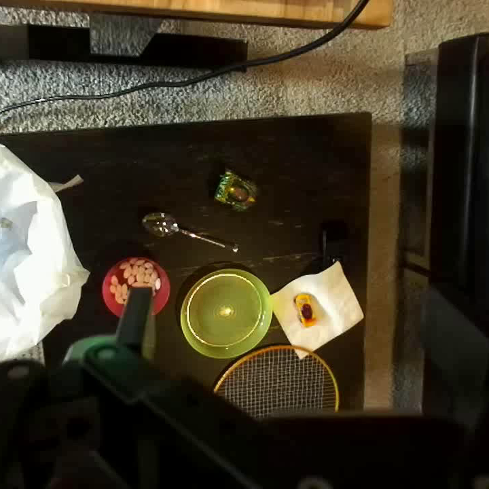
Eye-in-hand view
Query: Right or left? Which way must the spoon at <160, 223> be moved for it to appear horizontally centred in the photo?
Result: Right.
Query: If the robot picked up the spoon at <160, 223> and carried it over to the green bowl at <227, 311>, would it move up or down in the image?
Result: Down.
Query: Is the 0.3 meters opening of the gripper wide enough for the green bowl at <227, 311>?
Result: Yes.
